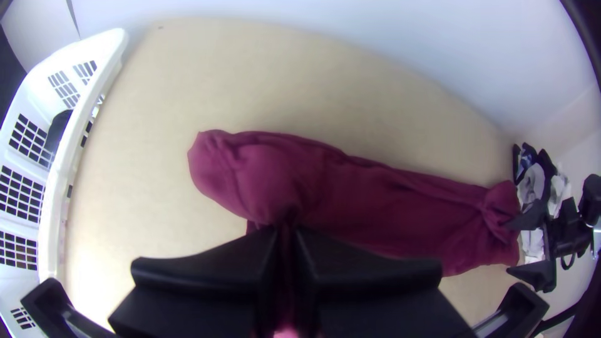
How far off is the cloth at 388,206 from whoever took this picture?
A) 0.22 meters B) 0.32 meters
A
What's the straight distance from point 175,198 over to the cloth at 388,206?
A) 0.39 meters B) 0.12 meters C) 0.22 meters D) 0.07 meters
C
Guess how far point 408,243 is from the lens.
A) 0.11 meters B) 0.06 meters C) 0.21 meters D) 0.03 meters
C
